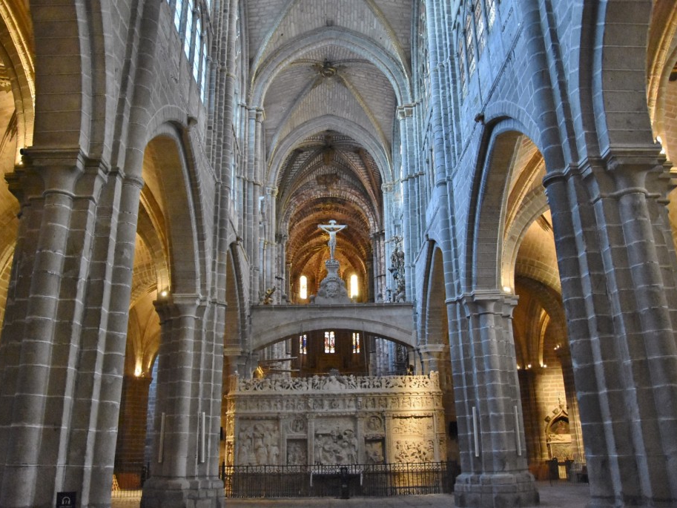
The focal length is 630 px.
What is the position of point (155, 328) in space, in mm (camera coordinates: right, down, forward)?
(-8702, 3523, 29911)

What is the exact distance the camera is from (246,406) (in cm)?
1914

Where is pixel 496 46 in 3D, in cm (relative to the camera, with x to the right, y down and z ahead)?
(318, -418, 1268)

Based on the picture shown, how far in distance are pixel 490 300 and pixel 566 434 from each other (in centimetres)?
1530

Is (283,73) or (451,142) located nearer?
(451,142)

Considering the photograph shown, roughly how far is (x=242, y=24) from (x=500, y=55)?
51.9 feet

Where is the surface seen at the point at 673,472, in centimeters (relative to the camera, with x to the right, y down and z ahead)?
(373, 243, 701)

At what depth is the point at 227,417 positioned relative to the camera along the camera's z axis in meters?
20.0

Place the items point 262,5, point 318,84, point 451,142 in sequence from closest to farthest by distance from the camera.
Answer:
1. point 451,142
2. point 262,5
3. point 318,84

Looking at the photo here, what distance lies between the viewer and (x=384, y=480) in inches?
720

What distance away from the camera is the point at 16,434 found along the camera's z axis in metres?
7.03

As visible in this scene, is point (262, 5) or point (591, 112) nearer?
point (591, 112)

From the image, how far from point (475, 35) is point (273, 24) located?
1354cm

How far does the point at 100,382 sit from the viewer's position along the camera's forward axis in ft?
26.7

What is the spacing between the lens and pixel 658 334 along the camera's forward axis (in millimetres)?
7404

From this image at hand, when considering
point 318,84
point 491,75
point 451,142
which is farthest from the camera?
point 318,84

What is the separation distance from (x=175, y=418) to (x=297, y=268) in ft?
136

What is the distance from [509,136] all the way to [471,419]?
21.5 ft

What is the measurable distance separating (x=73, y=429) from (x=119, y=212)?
10.0ft

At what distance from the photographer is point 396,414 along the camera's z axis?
19.2 m

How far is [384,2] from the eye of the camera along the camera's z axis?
2572cm

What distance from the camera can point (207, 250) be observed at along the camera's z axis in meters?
15.3

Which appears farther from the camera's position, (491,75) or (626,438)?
(491,75)
